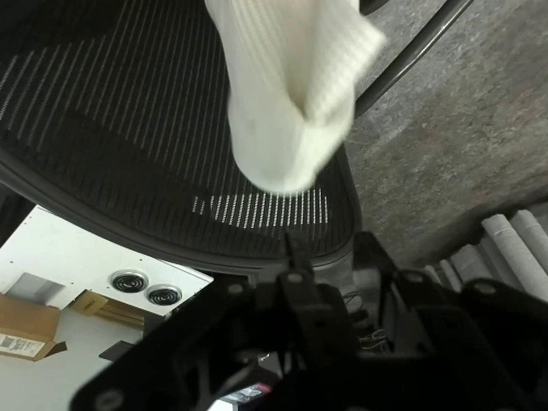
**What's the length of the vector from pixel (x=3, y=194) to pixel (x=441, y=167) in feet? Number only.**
5.6

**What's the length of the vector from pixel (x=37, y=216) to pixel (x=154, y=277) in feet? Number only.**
1.3

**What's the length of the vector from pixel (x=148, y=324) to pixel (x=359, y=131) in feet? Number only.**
3.5

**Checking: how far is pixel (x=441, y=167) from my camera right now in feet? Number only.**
5.8

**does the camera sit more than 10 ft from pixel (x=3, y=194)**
no

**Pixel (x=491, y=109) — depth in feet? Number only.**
5.2

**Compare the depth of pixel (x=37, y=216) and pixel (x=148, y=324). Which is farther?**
pixel (x=148, y=324)

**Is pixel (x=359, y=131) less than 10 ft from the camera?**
yes

